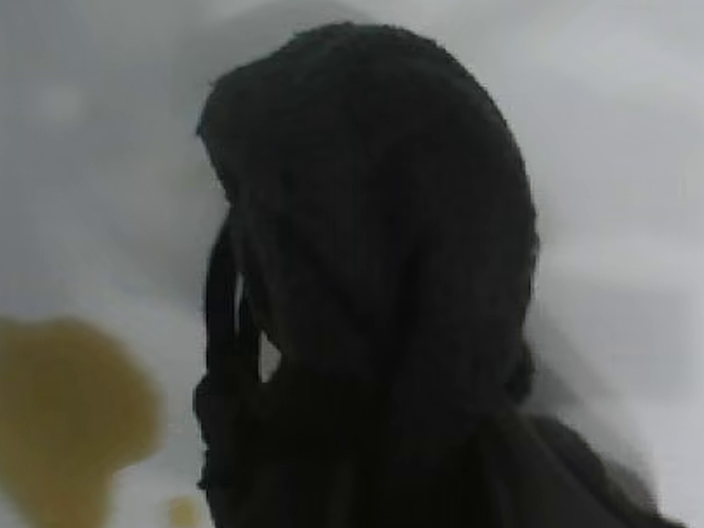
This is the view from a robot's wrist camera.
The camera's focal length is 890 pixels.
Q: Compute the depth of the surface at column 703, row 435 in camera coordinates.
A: 15.9 centimeters
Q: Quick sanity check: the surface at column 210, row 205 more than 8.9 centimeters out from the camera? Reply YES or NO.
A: YES
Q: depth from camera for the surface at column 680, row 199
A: 15.4 centimeters
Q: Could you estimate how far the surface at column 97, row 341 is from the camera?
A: 17.7 centimeters
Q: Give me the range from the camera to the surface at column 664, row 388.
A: 15.9 centimeters
